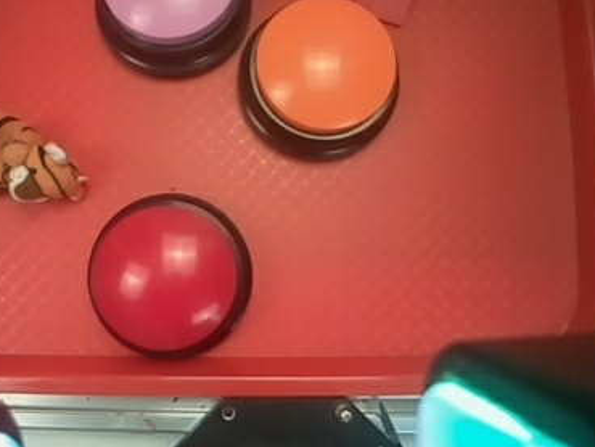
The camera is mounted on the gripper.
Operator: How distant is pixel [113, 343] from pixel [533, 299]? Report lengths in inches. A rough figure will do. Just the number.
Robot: 9
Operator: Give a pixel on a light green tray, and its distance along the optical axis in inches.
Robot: Not found.
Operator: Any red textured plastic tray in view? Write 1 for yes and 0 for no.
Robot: 1
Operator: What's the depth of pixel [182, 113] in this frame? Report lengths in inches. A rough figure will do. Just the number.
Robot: 11
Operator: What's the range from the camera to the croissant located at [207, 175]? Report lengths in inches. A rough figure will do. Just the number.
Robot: Not in the image.
